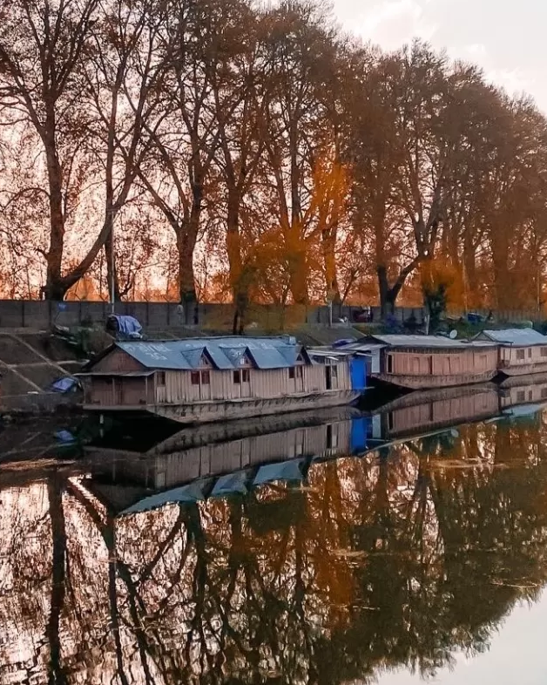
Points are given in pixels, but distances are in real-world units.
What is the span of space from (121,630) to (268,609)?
2190 millimetres

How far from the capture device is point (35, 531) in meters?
18.2

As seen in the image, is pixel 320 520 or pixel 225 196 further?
pixel 225 196

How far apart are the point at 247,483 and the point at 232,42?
27477mm

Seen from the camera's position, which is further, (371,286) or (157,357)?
(371,286)

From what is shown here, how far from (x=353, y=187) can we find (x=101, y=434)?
27.1m

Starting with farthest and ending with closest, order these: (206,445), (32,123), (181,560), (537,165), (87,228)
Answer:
(537,165) > (87,228) > (32,123) > (206,445) > (181,560)

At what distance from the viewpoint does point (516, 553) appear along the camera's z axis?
1683 cm

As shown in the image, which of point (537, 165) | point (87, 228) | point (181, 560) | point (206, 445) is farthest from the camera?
point (537, 165)

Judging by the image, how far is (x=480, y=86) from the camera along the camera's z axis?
61754 millimetres

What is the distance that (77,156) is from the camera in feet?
149

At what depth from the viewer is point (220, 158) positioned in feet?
158

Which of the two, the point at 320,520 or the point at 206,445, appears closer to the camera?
the point at 320,520

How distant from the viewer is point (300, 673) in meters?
11.6

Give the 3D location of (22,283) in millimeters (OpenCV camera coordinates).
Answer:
(-12631, -2961, 47816)

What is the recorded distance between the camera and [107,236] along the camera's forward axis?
1724 inches

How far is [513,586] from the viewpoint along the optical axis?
14.9m

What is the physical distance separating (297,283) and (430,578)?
3090 cm

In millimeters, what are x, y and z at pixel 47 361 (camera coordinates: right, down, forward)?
(-9237, 760, 38919)

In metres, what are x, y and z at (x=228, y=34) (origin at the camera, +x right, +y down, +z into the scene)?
(-2.10, -14.44, 44.59)

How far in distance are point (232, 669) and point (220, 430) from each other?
21.7 m

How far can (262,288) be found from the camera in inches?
1789

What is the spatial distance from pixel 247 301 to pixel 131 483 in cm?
2407
